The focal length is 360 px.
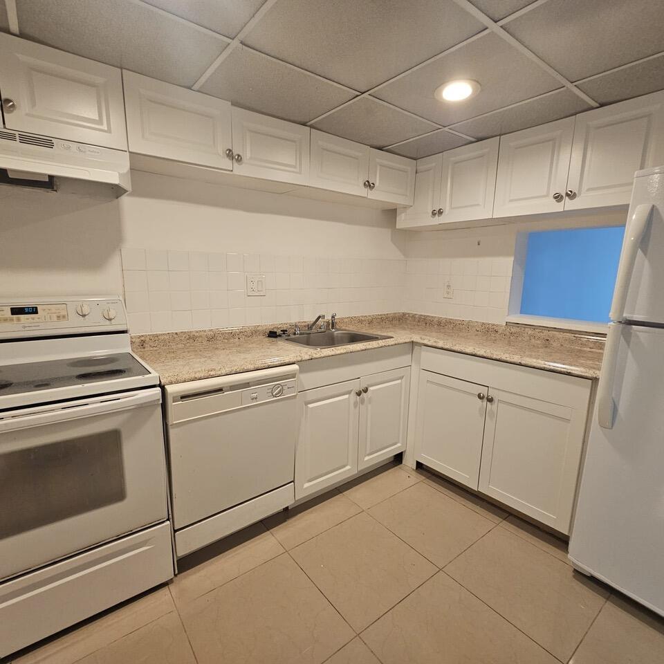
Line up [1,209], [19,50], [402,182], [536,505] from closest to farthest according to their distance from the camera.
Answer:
[19,50] < [1,209] < [536,505] < [402,182]

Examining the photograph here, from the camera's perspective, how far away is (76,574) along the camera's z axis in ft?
4.09

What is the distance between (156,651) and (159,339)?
1287mm

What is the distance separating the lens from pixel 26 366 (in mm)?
1386

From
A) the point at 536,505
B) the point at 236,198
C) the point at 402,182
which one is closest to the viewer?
the point at 536,505

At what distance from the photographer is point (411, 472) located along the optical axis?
7.78 feet

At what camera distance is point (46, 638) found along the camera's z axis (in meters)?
1.26

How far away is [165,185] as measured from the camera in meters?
1.86

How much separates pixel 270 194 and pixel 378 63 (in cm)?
102

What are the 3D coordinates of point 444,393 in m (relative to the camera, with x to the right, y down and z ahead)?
(0.67, 0.37, 2.14)

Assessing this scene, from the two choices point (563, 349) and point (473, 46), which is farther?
point (563, 349)

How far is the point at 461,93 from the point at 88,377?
1929 millimetres

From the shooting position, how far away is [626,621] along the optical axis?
1.38 metres

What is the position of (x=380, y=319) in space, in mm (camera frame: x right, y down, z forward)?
(394, -98, 2885)

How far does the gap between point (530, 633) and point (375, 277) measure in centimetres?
221

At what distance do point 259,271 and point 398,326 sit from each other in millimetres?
1282

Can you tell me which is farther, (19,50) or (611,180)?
(611,180)

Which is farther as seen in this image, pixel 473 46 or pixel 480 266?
pixel 480 266

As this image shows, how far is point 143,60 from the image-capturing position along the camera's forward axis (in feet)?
4.56

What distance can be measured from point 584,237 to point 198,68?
3.93 metres

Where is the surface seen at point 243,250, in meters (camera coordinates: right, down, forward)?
(-0.53, -0.49, 2.15)

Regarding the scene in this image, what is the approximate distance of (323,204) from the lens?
2.48 m

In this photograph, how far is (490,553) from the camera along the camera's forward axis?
1695 mm
